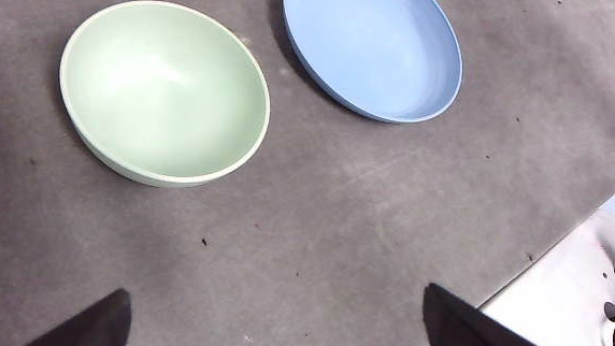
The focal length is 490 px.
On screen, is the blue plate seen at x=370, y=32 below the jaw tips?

nope

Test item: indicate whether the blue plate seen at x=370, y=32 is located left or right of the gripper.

right

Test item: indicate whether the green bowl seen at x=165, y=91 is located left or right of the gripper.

left

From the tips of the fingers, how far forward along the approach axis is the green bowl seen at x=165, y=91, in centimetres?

26.3 cm

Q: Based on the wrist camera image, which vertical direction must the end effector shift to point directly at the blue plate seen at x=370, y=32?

up

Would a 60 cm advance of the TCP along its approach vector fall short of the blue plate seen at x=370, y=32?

nope

